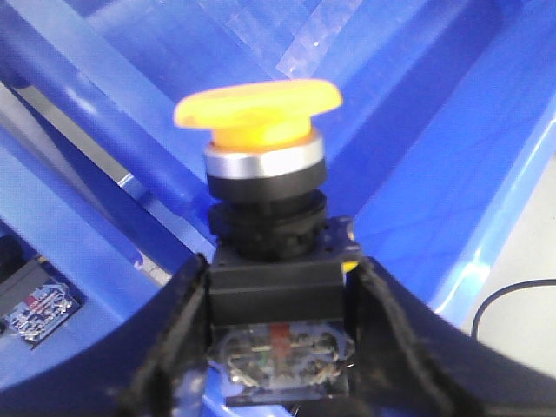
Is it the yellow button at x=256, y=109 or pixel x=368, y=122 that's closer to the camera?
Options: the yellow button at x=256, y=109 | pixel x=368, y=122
the yellow button at x=256, y=109
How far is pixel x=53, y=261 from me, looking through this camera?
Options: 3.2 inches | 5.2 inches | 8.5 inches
5.2 inches
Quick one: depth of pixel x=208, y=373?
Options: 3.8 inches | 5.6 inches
5.6 inches
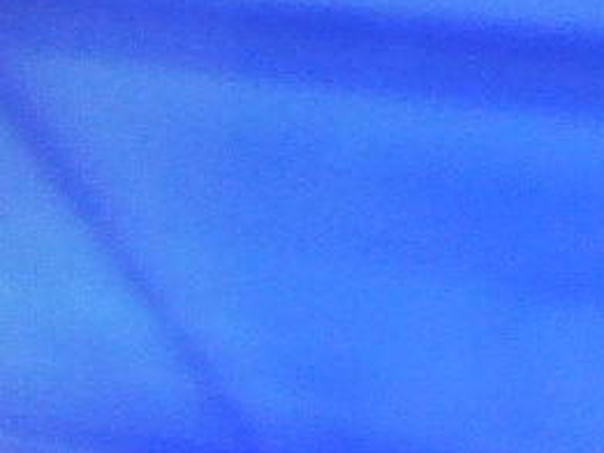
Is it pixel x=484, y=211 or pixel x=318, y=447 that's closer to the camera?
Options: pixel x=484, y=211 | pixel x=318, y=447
pixel x=484, y=211
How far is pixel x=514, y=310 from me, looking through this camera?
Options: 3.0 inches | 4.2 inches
4.2 inches
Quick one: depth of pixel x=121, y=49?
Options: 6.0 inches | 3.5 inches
3.5 inches
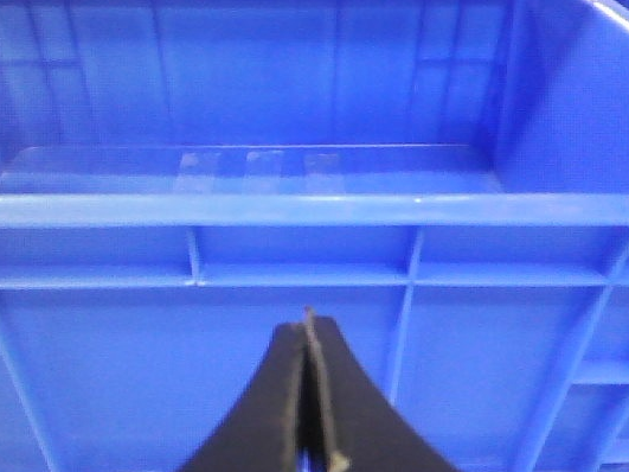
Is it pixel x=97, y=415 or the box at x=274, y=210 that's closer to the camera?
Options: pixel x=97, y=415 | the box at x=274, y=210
the box at x=274, y=210
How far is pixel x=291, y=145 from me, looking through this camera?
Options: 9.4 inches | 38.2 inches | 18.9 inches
18.9 inches
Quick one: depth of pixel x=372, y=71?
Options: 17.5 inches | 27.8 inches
17.5 inches
